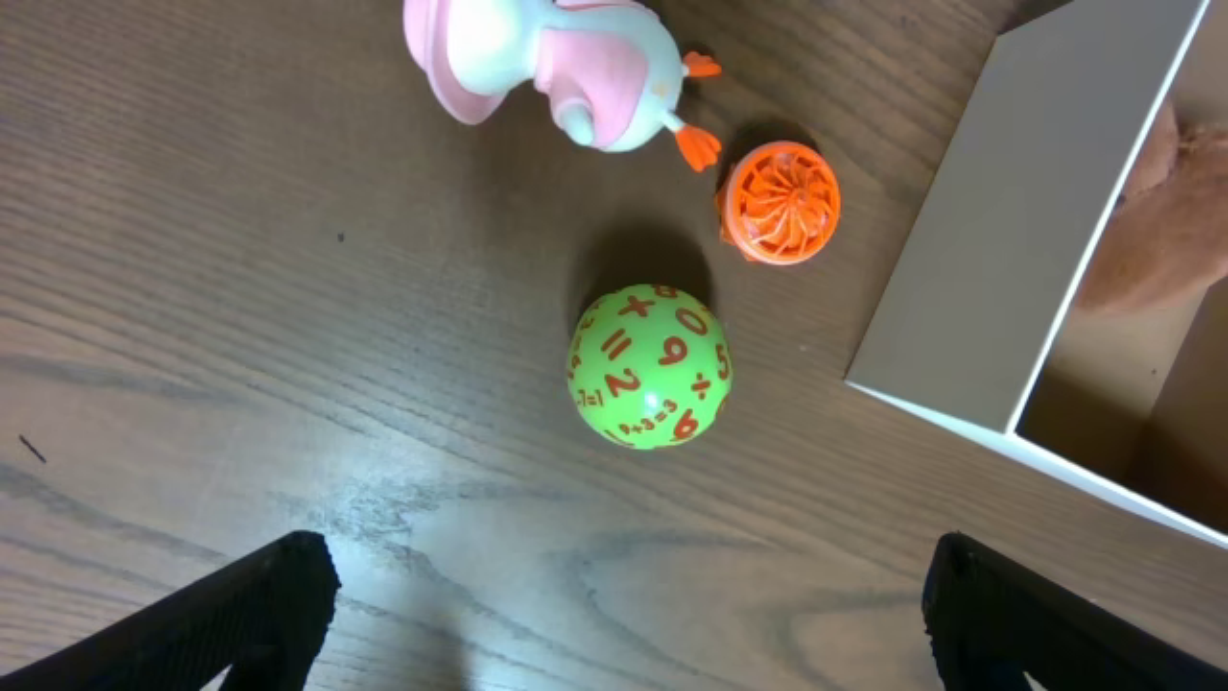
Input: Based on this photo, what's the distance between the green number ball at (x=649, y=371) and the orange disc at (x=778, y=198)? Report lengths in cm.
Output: approx 9.9 cm
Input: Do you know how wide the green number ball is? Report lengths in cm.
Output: It's about 6.1 cm across.
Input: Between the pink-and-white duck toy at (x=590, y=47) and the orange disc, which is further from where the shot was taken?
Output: The orange disc sits farther back.
